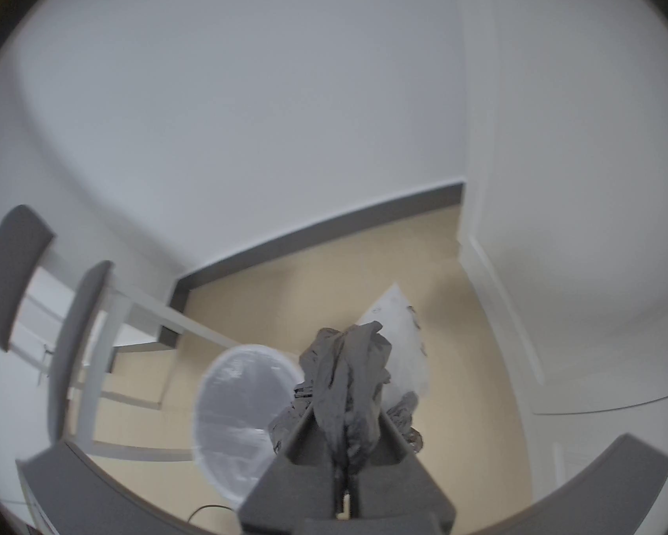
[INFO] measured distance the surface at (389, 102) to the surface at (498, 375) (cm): 64
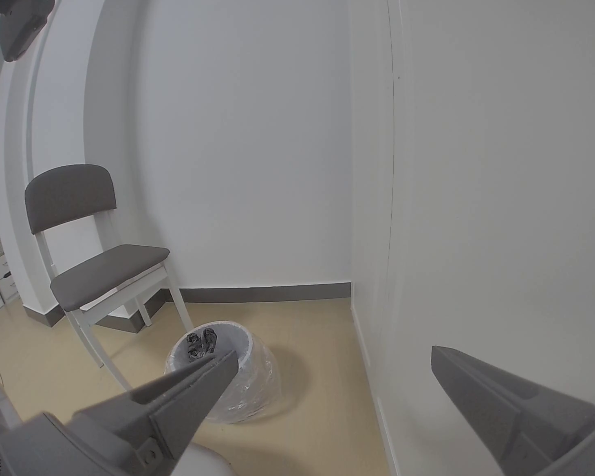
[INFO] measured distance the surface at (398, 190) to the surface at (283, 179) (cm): 66
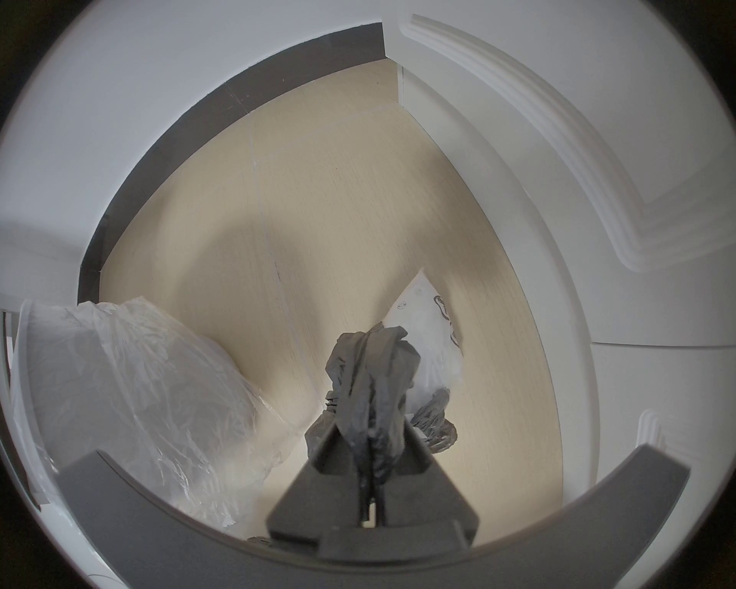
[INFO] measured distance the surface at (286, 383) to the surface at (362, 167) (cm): 29
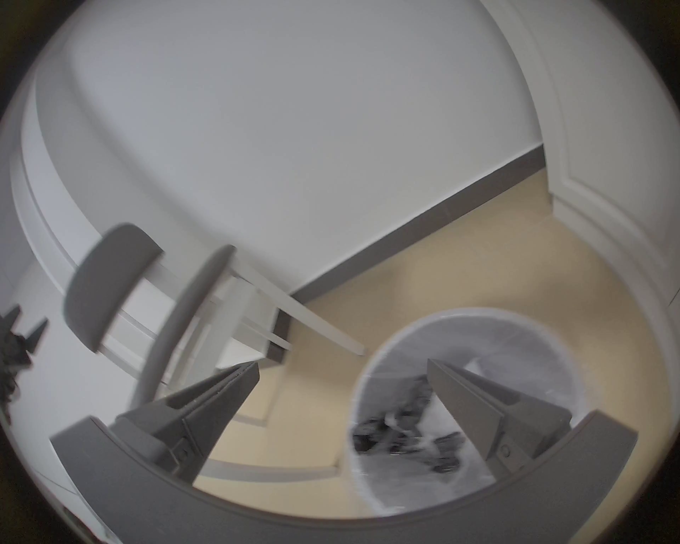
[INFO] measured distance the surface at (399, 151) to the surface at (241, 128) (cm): 45
